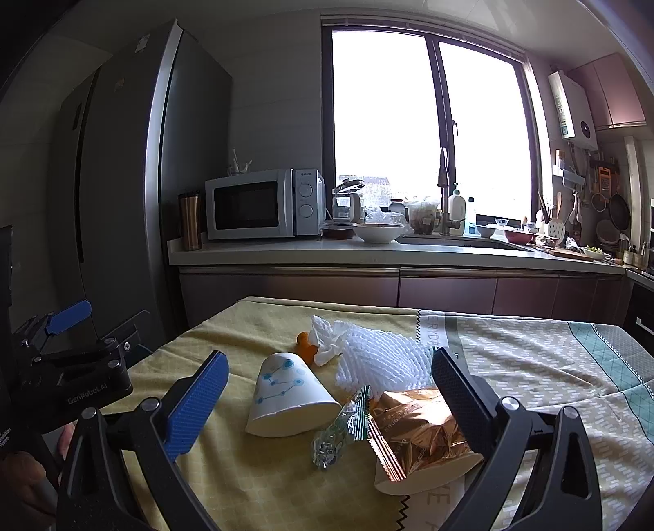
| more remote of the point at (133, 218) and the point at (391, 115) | The point at (391, 115). |
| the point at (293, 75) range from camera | 39.6 inches. |
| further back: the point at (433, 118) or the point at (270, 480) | The point at (433, 118). |
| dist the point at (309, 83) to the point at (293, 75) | 4.3 inches. |
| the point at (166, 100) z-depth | 22.3 inches. |
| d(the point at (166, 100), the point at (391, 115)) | 44.4 inches. |
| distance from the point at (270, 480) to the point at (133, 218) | 32.7 inches. |
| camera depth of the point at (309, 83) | 40.3 inches. |
